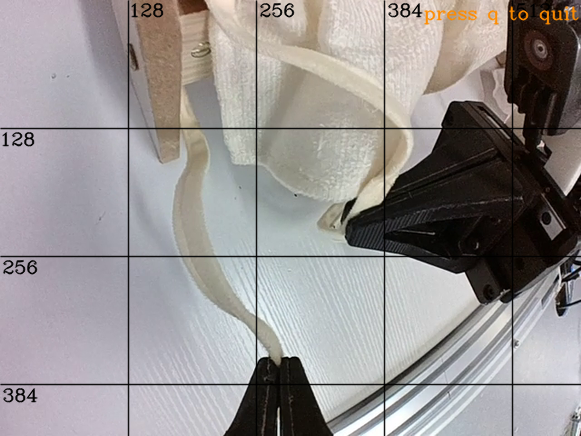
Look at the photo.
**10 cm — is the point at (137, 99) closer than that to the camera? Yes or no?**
no

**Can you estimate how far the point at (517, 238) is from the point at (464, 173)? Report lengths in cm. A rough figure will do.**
5

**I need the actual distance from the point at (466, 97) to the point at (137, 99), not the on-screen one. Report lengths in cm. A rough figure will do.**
35

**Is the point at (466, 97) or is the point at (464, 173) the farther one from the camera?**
point at (466, 97)

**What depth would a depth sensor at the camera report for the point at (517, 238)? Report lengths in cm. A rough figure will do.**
12

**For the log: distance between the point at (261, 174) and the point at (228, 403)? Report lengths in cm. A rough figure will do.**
17

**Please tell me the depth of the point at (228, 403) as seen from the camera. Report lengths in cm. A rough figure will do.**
19

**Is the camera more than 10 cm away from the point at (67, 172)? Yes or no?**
yes

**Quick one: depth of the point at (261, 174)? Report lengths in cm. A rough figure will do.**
22

